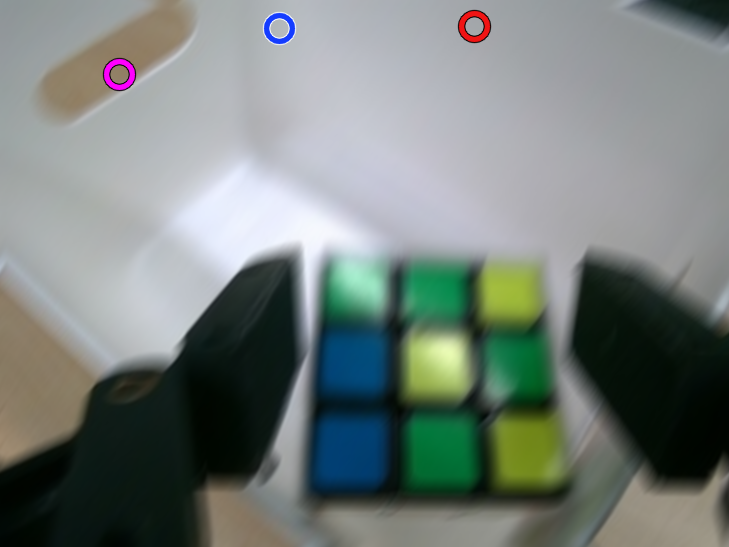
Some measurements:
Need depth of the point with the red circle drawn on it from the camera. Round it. Roughly 20 cm.
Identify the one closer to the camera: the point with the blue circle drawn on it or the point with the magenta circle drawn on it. The point with the blue circle drawn on it.
